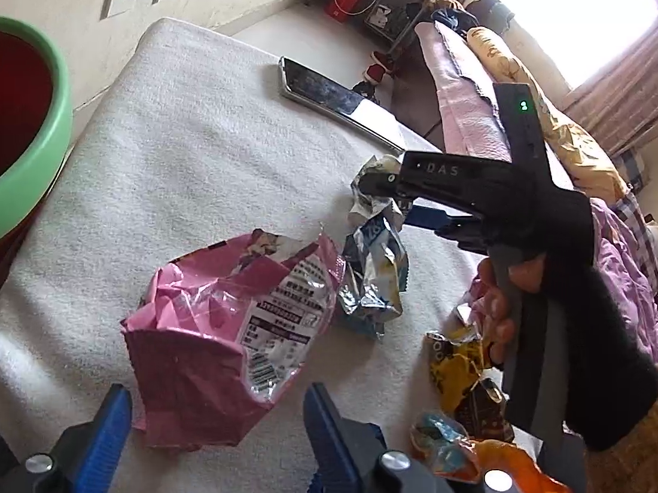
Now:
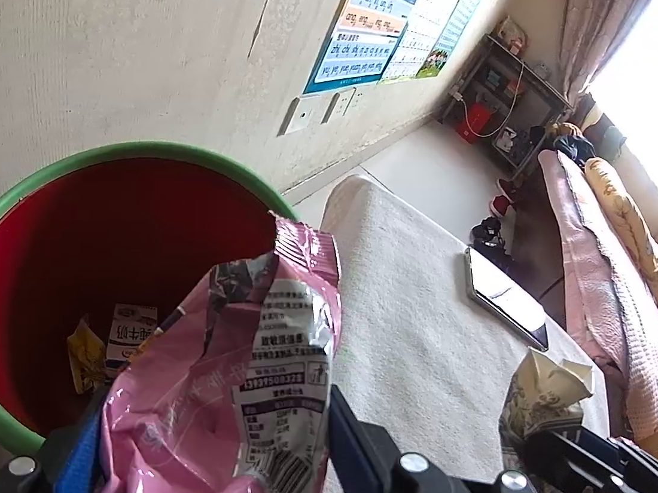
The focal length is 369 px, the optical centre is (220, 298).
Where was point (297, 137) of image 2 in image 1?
[125, 19]
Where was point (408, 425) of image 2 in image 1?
[194, 203]
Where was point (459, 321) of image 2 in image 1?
[267, 114]
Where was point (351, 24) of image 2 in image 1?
out of view
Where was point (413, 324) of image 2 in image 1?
[198, 114]
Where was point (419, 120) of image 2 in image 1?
[280, 2]
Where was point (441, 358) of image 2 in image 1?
[239, 142]
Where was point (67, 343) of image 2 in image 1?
out of view
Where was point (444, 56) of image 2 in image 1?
out of view
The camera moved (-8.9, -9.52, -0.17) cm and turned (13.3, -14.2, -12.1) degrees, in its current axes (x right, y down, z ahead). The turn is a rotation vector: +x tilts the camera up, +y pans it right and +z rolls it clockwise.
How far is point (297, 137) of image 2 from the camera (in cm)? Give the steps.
Match in image 1: (125, 19)
Lens distortion: too large to triangulate
Depth by eye ≈ 71.6 cm
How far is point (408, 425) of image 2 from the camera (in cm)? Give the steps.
Match in image 1: (194, 203)
Lens distortion: too large to triangulate
Depth by eye ≈ 23.1 cm
